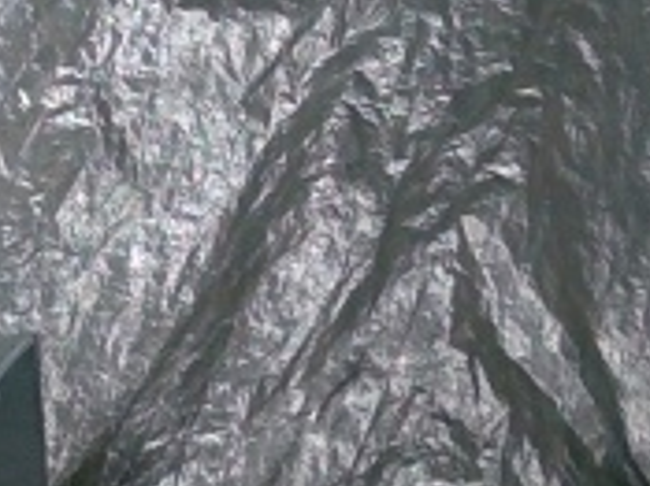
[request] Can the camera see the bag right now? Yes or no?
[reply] yes
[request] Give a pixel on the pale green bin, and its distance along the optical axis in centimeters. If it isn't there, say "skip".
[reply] skip
